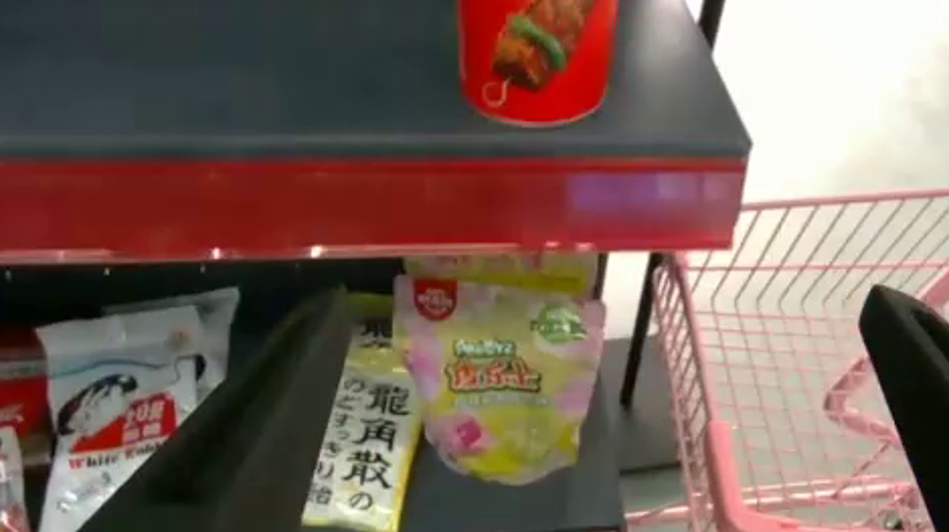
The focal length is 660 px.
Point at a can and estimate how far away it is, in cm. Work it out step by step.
Position in the image: (535, 11)
Edges: (460, 46), (612, 46)
Size in the image = 612 − 460 = 152 px
Real size ≈ 6.2 cm
Depth = focal length × real size ÷ size in the image = 660 × 6.2 ÷ 152 = 26.9 cm
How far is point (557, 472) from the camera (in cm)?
64.5
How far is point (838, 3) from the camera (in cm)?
259.3
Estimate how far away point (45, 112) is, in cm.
27.0
